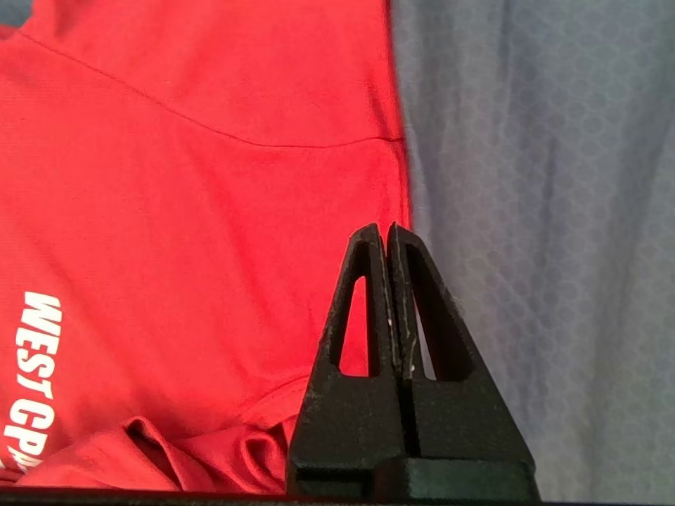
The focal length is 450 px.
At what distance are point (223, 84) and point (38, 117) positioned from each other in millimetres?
102

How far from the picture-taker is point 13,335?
0.26 meters

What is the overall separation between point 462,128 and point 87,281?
0.20 metres

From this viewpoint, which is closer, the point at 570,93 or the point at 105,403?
the point at 570,93

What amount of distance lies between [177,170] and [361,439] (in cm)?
17.6

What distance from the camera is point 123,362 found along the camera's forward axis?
0.790 feet

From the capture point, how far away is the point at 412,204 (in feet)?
0.61

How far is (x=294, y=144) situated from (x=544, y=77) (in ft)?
0.35

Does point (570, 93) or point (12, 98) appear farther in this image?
point (12, 98)

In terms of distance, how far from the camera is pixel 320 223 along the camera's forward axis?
20.0cm

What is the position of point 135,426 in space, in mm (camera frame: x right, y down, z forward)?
(-104, 89, 233)

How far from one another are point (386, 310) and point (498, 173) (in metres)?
0.12

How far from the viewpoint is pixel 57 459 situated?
0.23m

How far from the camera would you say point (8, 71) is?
0.744 feet

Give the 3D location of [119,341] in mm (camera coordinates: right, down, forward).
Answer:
(-115, 47, 239)

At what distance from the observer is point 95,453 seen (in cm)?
22.6

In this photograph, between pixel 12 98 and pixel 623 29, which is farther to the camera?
pixel 12 98

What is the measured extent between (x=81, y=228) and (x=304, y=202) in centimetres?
12.3

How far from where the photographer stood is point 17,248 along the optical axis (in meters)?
0.25

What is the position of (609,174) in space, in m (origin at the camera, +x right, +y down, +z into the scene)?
(0.103, -0.030, 0.169)

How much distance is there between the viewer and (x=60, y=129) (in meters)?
0.23
